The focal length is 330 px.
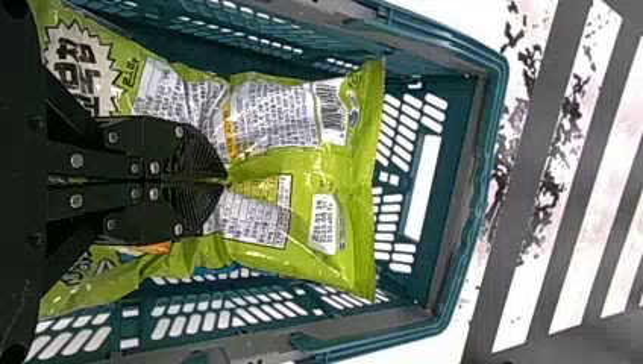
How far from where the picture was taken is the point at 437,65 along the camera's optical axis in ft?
0.865

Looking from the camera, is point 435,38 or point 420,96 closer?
point 435,38

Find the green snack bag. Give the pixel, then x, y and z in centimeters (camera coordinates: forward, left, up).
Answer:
[349,172], at (23.6, -2.0, 0.6)

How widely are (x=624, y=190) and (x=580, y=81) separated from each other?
135.7 cm

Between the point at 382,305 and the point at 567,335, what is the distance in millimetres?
3417

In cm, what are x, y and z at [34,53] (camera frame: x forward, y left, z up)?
(9.4, 8.3, 3.7)

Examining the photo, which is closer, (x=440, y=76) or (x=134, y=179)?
(x=134, y=179)

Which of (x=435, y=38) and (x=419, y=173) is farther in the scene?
(x=419, y=173)

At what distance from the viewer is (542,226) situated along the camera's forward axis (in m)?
2.109

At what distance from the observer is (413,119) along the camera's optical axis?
0.320 metres

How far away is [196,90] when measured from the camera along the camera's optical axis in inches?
8.44

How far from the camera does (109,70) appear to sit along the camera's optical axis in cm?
18.3

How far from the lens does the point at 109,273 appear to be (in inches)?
7.67

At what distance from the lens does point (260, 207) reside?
0.215 m

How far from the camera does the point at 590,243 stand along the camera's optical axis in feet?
8.446

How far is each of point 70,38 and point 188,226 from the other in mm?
117

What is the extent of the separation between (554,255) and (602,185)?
716 millimetres

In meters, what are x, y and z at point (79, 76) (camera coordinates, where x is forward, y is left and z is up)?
(0.173, 0.128, 0.055)
